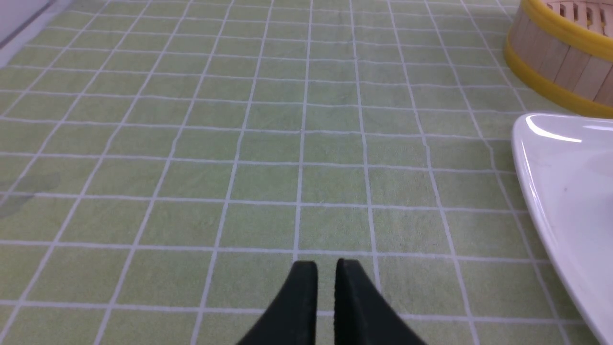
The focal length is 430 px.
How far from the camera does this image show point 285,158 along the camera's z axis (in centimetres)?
33.6

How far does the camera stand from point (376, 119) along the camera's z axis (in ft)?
1.238

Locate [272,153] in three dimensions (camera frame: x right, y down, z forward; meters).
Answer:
(-0.029, -0.020, 0.340)

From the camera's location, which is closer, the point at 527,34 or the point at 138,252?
the point at 138,252

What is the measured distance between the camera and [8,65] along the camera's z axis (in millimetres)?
422

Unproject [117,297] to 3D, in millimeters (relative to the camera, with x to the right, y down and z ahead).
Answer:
(-108, 67, 244)

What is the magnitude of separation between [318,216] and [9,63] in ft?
1.168

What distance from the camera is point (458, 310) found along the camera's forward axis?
24.6 centimetres

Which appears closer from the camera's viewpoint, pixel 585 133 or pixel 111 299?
pixel 111 299

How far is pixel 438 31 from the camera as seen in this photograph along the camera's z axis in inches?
19.99

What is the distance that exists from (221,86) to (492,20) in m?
0.352

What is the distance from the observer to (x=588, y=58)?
1.199 feet

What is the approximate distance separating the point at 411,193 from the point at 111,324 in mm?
208

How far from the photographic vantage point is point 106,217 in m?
0.285

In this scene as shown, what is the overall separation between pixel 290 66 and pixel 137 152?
0.180m

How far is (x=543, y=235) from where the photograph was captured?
0.875 ft

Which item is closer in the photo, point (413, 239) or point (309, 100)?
point (413, 239)

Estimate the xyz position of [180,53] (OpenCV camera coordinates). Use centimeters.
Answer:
(-13.3, -12.8, 44.8)

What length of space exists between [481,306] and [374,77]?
25.2cm

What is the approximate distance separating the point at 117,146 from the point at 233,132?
9.0cm

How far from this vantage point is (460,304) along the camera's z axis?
0.248 metres
